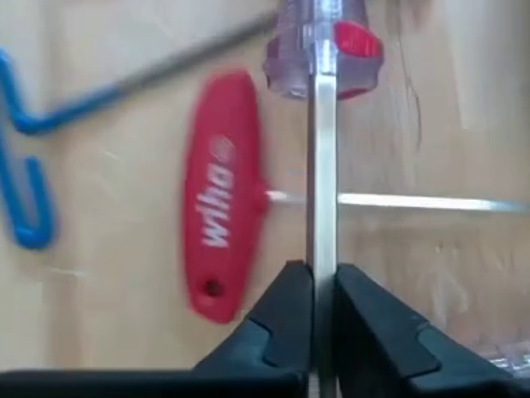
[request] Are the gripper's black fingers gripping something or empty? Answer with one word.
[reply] Gripping
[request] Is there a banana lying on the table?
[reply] No, there is no banana on the table.
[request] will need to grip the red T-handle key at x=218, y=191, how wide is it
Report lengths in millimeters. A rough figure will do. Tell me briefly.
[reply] I'd estimate 27 mm.
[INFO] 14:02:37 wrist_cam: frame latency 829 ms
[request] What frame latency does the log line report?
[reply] The reported frame latency is 829 ms.
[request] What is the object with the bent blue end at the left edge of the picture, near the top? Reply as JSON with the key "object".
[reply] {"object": "metal rod with a blue hooked end"}
